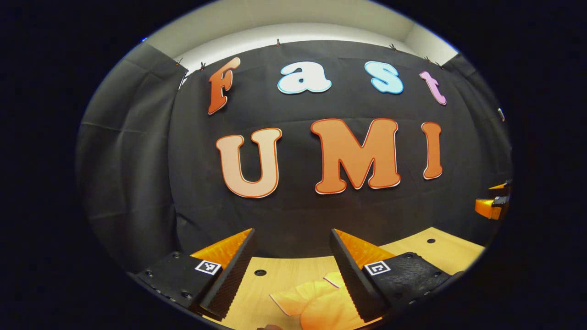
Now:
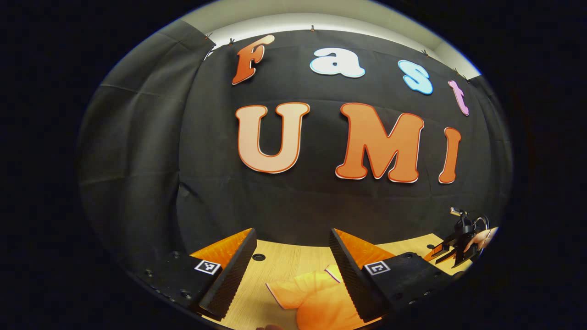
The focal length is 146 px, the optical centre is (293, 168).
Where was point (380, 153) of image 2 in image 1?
[356, 164]
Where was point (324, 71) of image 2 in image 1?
[292, 90]
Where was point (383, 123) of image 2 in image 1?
[355, 135]
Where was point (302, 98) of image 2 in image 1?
[274, 122]
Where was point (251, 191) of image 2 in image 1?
[243, 215]
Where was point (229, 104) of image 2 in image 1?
[208, 135]
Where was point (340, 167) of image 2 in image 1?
[319, 184]
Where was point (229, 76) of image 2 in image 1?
[205, 105]
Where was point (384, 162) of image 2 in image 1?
[361, 172]
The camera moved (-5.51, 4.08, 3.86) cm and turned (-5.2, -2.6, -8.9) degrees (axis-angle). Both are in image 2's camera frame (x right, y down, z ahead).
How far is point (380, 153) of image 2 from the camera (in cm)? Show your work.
Match in image 1: (356, 164)
Lens distortion: too large to triangulate
Depth by eye ≈ 48.1 cm
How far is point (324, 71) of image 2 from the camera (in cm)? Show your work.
Match in image 1: (292, 90)
Lens distortion: too large to triangulate
Depth by eye ≈ 50.2 cm
